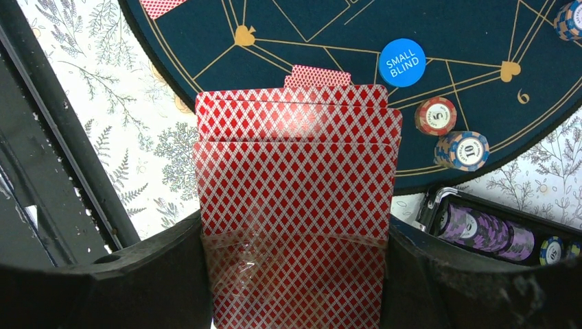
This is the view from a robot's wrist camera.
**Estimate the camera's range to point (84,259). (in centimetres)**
33.2 centimetres.

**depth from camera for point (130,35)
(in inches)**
12.1 inches.

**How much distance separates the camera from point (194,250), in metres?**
0.096 metres.

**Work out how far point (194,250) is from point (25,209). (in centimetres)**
34.6 centimetres.

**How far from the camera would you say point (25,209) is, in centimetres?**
32.1 centimetres.

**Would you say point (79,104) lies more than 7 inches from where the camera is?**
Yep.

